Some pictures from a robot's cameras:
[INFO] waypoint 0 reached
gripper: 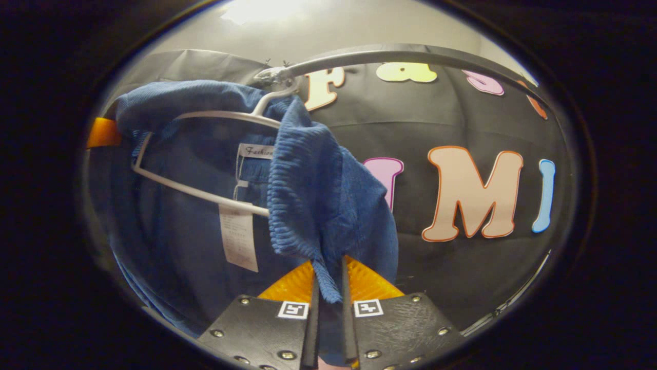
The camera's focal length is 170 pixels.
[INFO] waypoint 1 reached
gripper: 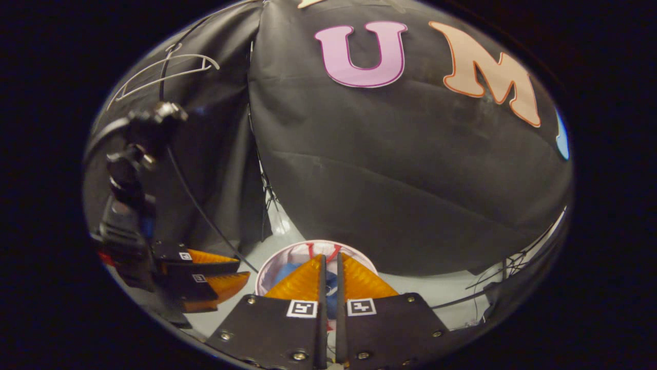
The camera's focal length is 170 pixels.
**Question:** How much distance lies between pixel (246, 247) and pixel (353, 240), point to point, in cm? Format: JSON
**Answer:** {"answer_cm": 67.2}

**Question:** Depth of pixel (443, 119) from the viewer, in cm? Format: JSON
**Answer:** {"answer_cm": 31.5}

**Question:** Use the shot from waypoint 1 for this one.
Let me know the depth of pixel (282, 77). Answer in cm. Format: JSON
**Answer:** {"answer_cm": 47.9}

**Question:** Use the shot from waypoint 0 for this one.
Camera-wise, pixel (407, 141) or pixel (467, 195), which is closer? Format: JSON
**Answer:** {"answer": "pixel (467, 195)"}

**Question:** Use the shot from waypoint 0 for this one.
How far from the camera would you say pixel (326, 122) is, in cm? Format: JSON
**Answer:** {"answer_cm": 60.4}

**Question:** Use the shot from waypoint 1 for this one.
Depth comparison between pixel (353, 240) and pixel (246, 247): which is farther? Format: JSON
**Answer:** {"answer": "pixel (246, 247)"}

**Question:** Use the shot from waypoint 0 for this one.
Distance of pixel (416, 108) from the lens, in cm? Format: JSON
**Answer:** {"answer_cm": 42.3}

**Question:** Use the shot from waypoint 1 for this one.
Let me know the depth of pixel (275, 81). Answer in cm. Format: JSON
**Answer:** {"answer_cm": 49.7}

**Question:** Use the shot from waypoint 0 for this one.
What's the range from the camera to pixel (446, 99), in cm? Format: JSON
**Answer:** {"answer_cm": 36.8}

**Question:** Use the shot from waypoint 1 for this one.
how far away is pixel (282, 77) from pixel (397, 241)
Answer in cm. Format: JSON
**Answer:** {"answer_cm": 86.0}

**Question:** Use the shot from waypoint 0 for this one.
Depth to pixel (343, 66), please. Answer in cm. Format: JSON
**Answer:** {"answer_cm": 13.0}

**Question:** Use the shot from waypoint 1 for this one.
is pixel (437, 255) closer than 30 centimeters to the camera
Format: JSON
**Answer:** {"answer": false}

